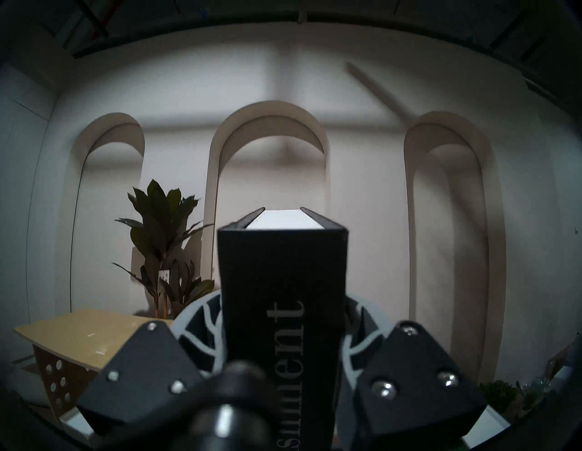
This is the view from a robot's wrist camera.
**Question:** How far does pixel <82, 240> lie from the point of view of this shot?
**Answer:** approx. 1.6 m

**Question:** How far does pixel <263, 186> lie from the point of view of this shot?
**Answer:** approx. 1.6 m

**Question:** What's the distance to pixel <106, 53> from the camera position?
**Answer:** approx. 1.6 m

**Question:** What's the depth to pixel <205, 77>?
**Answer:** approx. 1.5 m

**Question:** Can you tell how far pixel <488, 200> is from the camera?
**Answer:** approx. 1.5 m

